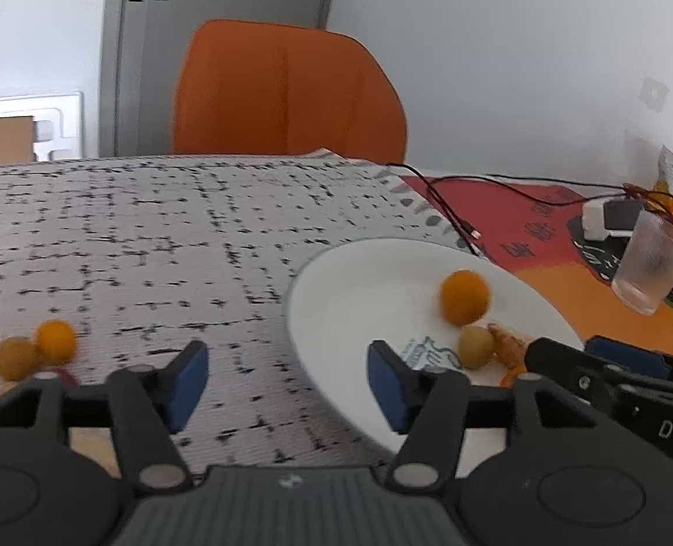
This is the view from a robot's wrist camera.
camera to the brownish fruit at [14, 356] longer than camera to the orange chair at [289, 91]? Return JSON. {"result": false}
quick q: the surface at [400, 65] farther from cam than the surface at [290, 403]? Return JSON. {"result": true}
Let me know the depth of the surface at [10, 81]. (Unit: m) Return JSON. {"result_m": 1.119}
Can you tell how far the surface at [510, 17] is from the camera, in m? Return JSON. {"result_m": 0.845}
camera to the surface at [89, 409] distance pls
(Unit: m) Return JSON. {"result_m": 0.080}
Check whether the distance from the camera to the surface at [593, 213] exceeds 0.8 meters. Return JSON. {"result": false}
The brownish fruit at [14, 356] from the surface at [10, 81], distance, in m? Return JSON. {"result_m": 1.562}
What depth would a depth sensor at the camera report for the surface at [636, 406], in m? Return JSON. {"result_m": 0.124}
